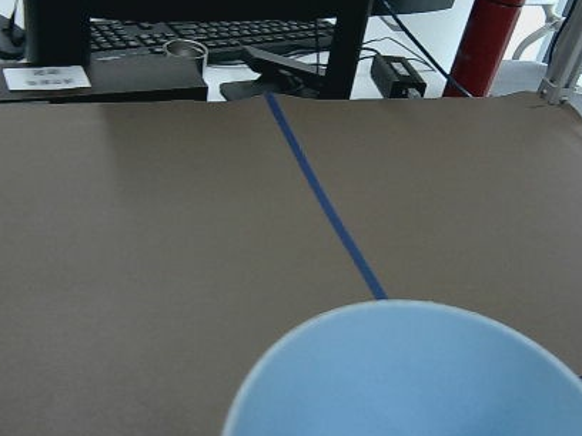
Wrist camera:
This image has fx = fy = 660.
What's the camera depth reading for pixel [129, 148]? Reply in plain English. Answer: Judging by eye, pixel [129, 148] is 583 millimeters from the camera.
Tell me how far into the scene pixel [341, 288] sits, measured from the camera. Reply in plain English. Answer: In this image, the depth of pixel [341, 288] is roughly 487 millimeters.
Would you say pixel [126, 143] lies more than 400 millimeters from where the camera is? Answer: yep
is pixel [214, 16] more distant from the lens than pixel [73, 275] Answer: yep
